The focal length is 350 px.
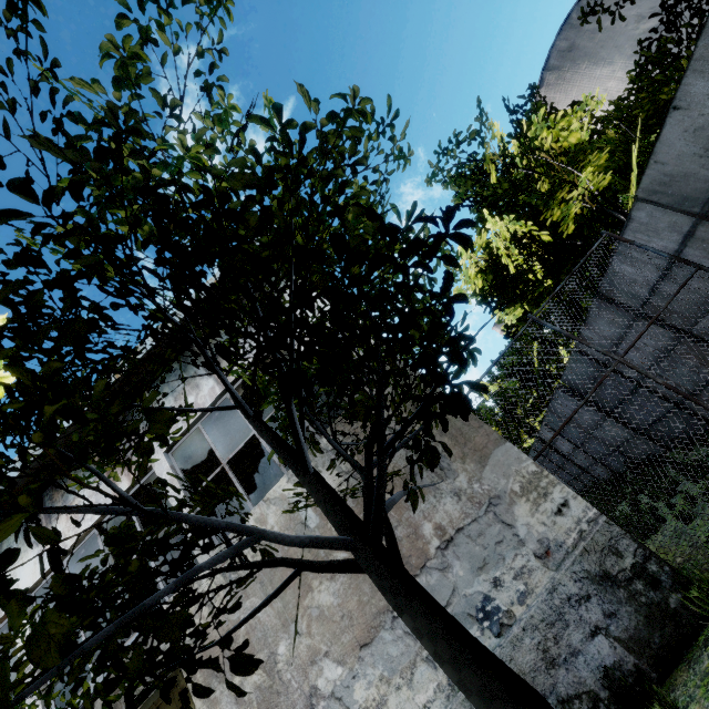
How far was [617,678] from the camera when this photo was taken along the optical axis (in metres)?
4.20

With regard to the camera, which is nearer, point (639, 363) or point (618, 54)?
point (639, 363)

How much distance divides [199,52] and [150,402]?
10.4 ft

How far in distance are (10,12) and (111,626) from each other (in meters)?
3.62

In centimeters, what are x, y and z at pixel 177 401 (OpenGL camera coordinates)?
(-423, -113, -848)

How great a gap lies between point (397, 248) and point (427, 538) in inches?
171

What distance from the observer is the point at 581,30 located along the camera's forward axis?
62.0 metres

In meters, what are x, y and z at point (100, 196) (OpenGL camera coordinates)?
(-2.09, 1.30, -2.92)

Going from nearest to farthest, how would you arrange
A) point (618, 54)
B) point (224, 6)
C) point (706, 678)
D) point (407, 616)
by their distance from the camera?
point (407, 616) → point (224, 6) → point (706, 678) → point (618, 54)

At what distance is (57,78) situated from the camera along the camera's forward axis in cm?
253

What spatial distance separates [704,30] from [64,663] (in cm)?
755

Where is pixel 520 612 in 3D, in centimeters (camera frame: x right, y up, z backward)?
(222, -345, -475)

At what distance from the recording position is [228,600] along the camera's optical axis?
4.41 m

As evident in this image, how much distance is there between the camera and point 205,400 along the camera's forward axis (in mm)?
8195

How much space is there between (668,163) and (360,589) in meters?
7.75

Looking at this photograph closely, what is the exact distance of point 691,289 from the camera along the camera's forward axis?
6.47m

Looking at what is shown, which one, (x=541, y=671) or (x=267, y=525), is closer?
(x=541, y=671)

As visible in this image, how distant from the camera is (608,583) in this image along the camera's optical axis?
4570 mm

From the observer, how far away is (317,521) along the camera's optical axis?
20.2 feet

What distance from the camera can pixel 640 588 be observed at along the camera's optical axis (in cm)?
445

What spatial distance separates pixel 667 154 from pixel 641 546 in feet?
17.6

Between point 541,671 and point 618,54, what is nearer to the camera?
point 541,671

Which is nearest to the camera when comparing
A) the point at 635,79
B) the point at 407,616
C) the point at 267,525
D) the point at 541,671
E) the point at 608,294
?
the point at 407,616
